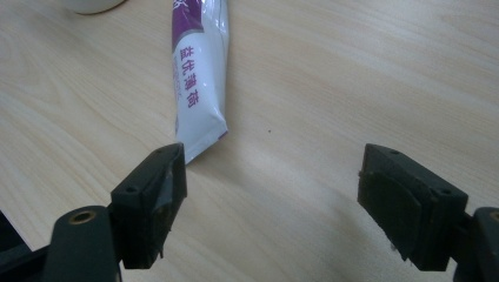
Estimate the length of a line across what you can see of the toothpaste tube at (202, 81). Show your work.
Physical size ≈ 2.7 cm
Edge pixels: (174, 81), (224, 81)
Size in pixels = 224 − 174 = 50 px
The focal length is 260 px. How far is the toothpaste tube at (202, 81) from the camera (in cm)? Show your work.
Distance from the camera = focal length × physical size / size in pixels = 260 × 2.7 / 50 = 14.0 cm
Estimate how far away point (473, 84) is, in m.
0.144
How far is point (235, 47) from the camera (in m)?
0.180
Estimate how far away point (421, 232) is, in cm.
6.6
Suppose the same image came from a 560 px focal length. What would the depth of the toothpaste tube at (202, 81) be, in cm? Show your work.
Distance from the camera = focal length × physical size / size in pixels = 560 × 2.7 / 50 = 30.2 cm
